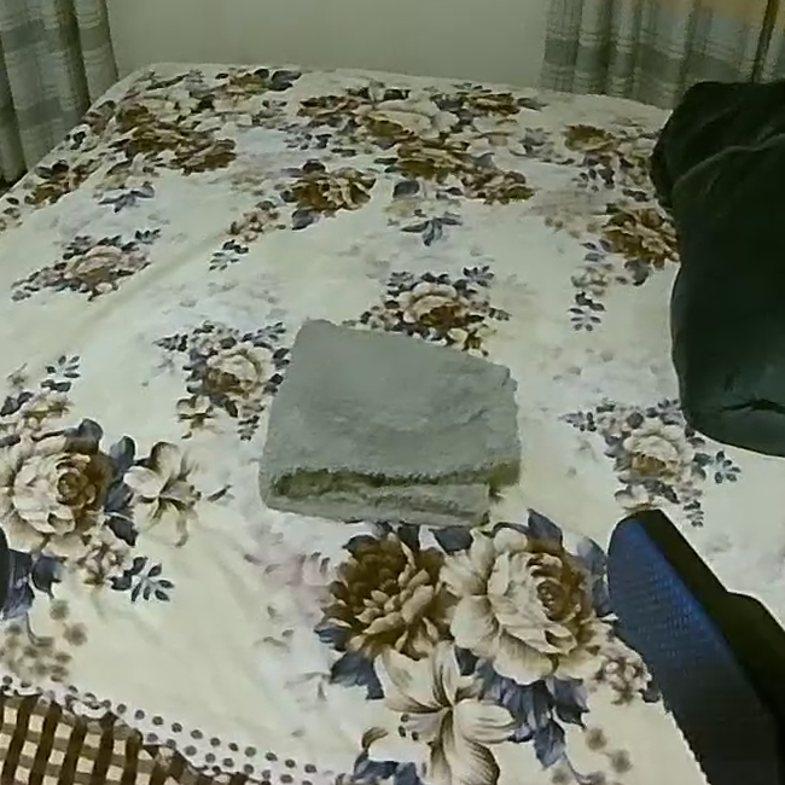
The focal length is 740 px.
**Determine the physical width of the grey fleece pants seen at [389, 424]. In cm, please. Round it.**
I'd estimate 30 centimetres.

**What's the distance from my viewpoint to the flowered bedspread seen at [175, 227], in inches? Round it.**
Looks like 47 inches.

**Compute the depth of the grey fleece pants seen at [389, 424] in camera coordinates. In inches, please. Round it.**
That's 33 inches.

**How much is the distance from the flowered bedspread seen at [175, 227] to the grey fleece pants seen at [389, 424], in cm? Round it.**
Just about 53 centimetres.

